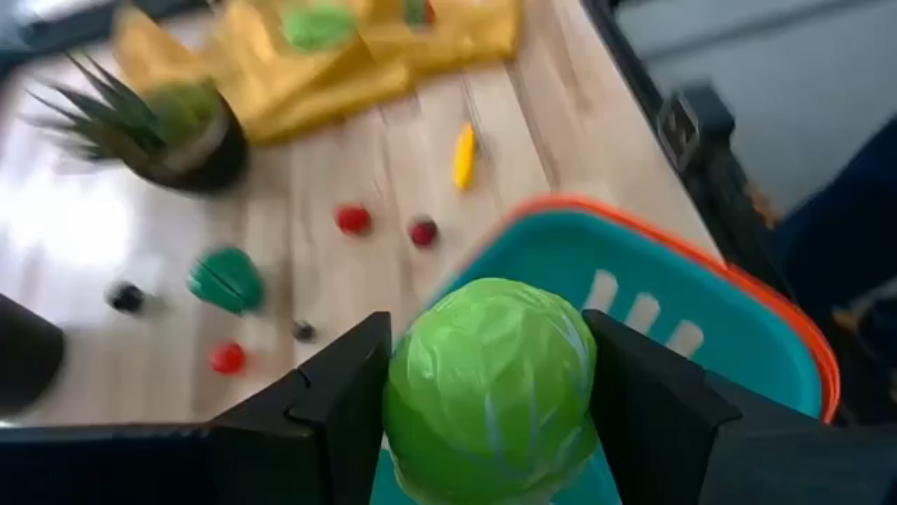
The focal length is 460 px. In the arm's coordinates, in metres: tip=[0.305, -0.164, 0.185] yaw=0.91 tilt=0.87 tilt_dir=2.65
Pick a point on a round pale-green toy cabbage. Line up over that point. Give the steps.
Round pale-green toy cabbage: at (489, 382)
Spot straight below the gripper: (493, 335)
Gap right in the image ~ 0.002 m
Gap up in the image ~ -0.017 m
Image right, in the arm's axes = (cos(yaw), sin(yaw)) = (cos(0.91), sin(0.91)) = (0.614, 0.790)
Image up, in the arm's axes = (-sin(yaw), cos(yaw)) = (-0.790, 0.614)
Move = gap right * image right + gap up * image up = 0.002 * (0.614, 0.790) + (-0.017) * (-0.790, 0.614) = (0.015, -0.009) m
Goal = tip + move = (0.305, -0.164) + (0.015, -0.009) = (0.320, -0.173) m
Distance to move = sqrt(0.015**2 + (-0.009)**2) = 0.017 m
Lined up already (within 0.02 m)? 0.017 < 0.02, so yes
